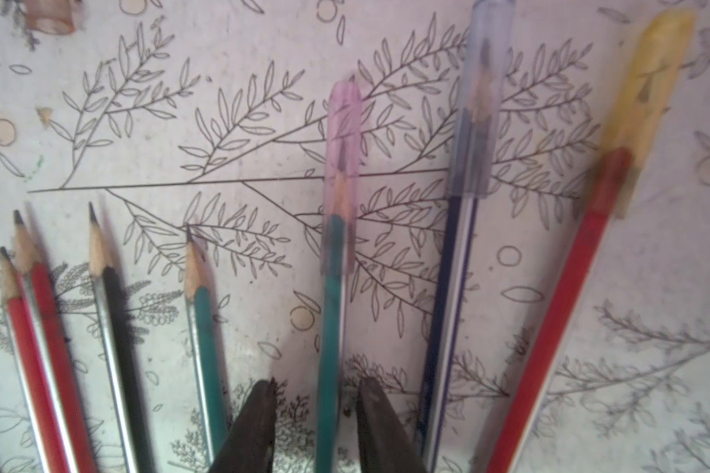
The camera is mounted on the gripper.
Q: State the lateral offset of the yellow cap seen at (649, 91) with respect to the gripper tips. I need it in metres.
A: right 0.086m
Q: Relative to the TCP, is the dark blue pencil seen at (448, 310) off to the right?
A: yes
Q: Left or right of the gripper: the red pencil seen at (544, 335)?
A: right
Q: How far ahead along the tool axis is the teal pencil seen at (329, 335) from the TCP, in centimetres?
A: 0.8cm
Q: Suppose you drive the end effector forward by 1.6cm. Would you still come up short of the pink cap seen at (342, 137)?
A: yes
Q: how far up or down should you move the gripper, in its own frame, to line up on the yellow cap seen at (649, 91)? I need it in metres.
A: up 0.079m
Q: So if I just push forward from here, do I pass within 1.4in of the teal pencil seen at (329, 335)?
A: yes
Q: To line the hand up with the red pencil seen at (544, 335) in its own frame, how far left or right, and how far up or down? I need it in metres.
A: right 0.065m, up 0.020m
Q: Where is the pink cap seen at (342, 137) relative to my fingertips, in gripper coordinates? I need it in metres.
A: right 0.007m, up 0.067m, forward 0.029m
